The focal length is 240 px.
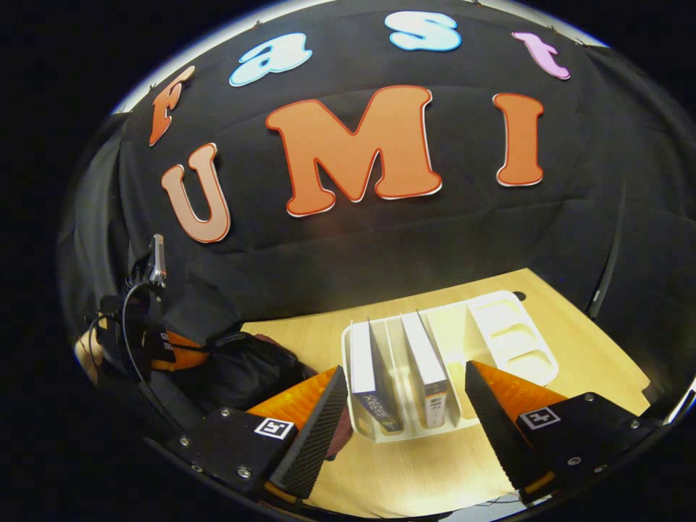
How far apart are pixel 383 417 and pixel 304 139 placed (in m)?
0.60

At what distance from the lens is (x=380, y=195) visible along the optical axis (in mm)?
490

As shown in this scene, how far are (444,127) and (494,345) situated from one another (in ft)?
1.65

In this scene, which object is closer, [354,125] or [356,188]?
[354,125]

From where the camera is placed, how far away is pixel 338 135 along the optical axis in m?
0.41

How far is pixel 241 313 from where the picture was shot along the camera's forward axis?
74.2 cm

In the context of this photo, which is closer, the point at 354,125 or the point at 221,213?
the point at 354,125

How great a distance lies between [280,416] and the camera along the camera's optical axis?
0.276 ft

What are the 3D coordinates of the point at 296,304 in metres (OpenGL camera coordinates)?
(-0.173, -0.159, -0.733)

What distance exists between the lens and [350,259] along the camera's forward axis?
606mm

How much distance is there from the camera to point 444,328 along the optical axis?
0.42m

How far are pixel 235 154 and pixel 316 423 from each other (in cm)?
56.3

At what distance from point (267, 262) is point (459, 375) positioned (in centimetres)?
58.6

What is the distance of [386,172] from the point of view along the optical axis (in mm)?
457

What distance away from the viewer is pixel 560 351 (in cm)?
33.4

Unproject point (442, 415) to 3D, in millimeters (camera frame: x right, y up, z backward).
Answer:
(143, -300, -286)

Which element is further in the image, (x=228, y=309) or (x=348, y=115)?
(x=228, y=309)

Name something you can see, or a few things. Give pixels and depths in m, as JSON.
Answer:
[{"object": "bookshelf", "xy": [510, 334], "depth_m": 0.316}]
